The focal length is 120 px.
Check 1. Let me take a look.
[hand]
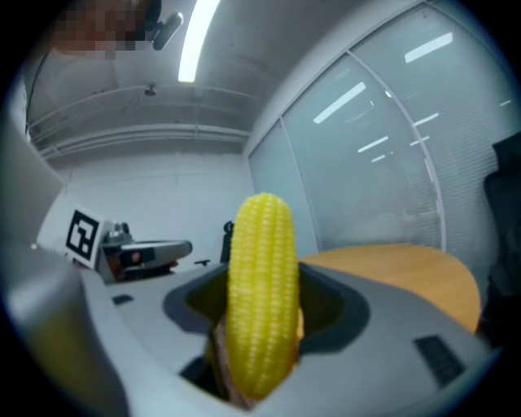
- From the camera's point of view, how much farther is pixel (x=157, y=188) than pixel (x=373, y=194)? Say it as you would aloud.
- One hundred one centimetres.
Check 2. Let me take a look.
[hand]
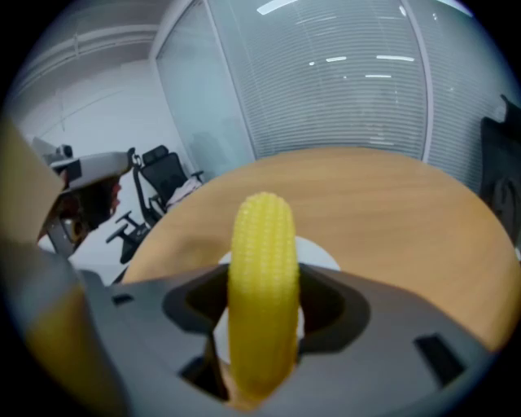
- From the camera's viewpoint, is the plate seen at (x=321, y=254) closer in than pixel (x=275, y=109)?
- Yep.
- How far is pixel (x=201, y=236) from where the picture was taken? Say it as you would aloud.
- Twenty-three centimetres.
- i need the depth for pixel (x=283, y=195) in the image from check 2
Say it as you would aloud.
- Twenty-eight centimetres.
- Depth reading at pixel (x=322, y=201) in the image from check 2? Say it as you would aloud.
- Twenty-three centimetres.
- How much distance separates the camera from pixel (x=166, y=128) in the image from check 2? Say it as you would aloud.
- One hundred twenty-three centimetres.
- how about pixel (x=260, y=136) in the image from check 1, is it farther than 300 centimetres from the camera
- Nope.
